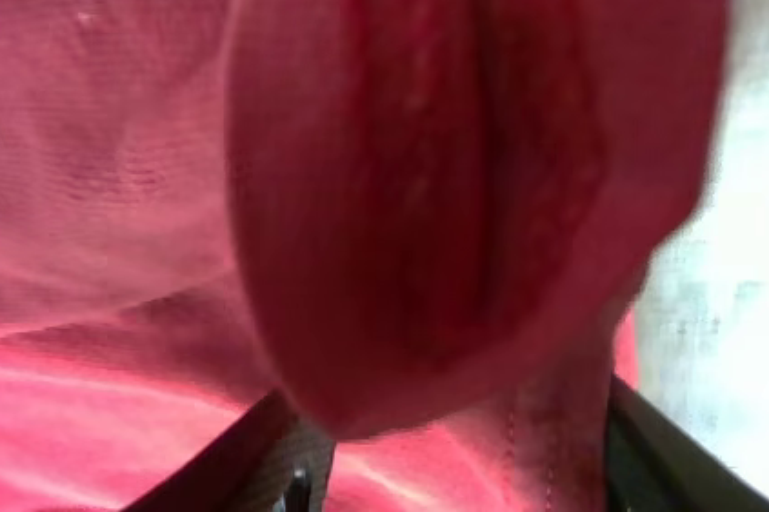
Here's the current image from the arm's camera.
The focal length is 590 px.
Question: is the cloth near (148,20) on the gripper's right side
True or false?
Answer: False.

